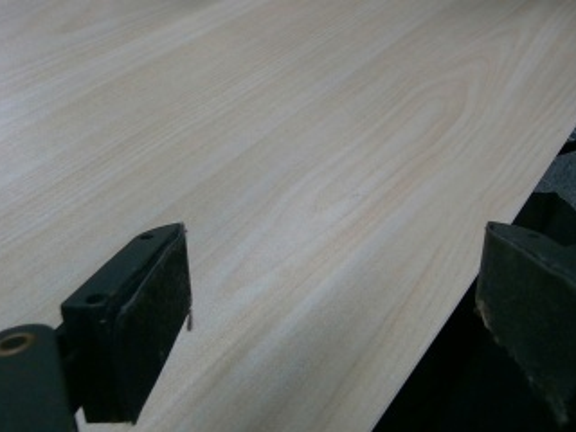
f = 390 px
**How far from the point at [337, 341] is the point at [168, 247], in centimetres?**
7.3

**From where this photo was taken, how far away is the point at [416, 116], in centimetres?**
19.7

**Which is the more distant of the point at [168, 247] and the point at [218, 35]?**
point at [218, 35]

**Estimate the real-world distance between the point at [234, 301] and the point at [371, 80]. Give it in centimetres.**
14.4

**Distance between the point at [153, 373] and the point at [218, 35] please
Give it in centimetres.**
20.1

